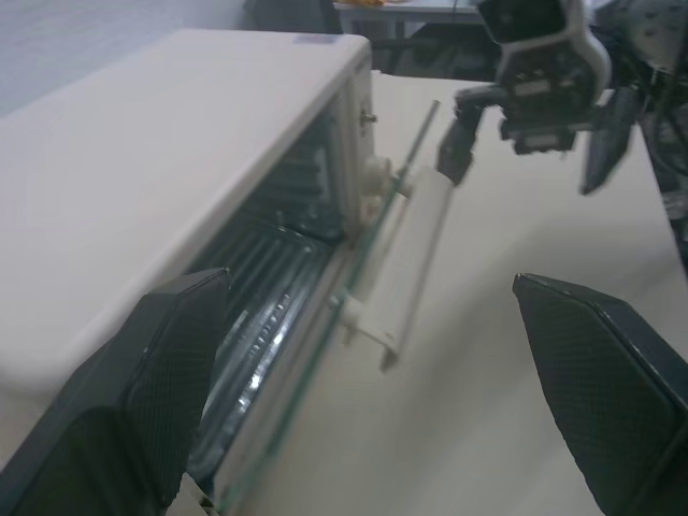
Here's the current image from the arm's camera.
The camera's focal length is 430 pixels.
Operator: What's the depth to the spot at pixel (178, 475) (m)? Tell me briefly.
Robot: It's roughly 0.071 m from the lens.
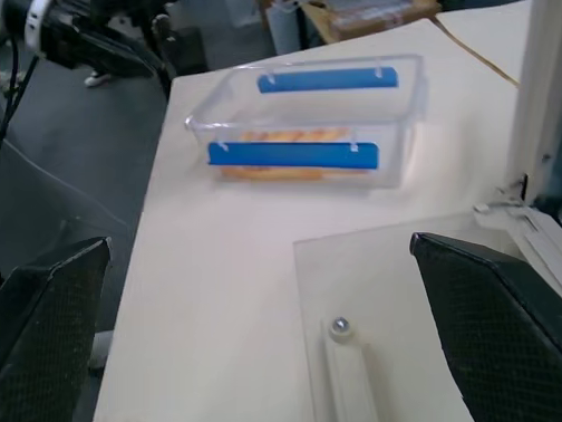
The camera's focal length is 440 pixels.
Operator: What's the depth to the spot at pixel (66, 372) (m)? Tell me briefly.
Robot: It's roughly 0.071 m from the lens.
